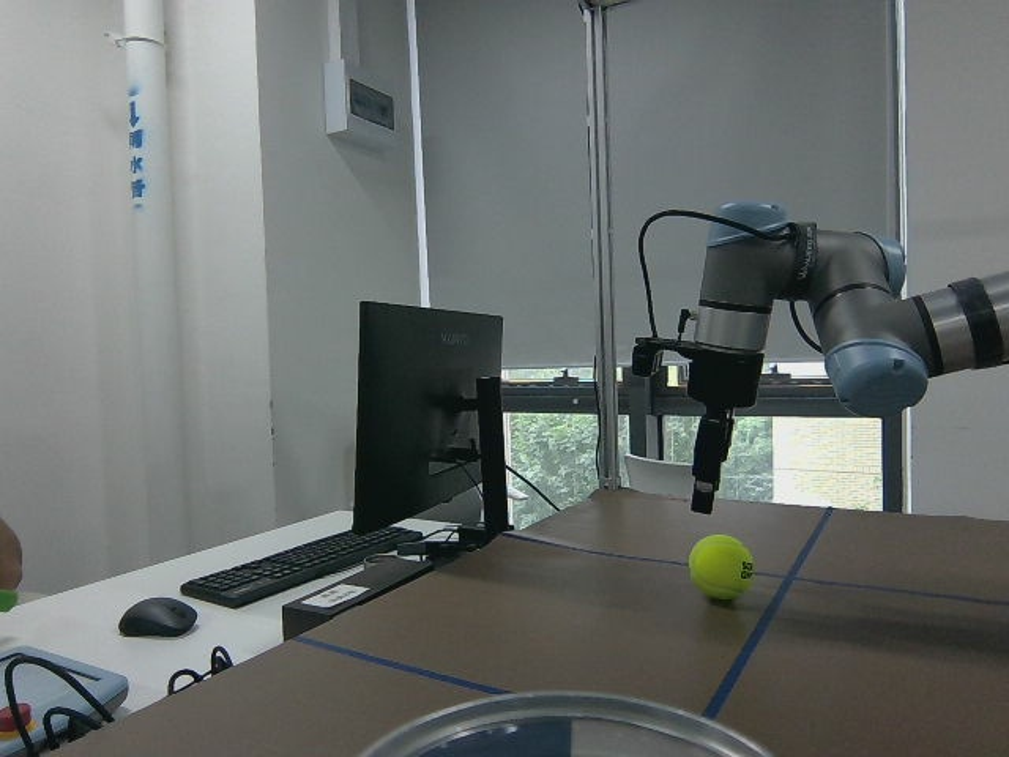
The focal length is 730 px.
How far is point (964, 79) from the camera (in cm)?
205.8
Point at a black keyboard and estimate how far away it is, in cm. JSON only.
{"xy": [232, 587], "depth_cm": 114.4}
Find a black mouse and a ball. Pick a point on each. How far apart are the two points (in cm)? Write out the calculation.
Black mouse: at (160, 615), depth ≈ 101.2 cm
Ball: at (719, 560), depth ≈ 77.8 cm
Gap across the image ≈ 71.8 cm
Depth gap = 101.2 - 77.8 = 23.4 cm
Straight-line distance = √(gap across the image² + depth gap²) = √(71.8² + 23.4²) = 75.5 cm
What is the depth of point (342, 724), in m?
0.55
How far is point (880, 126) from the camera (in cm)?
222.0
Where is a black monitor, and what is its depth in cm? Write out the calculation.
Position in the image: (429, 363)
Edge pixels: (431, 506), (438, 309)
Apparent size = √((438 - 431)² + (506 - 309)²) = 197 px
True size ≈ 31.3 cm
Depth = focal length × true size / apparent size = 730 × 31.3 / 197 = 116.0 cm
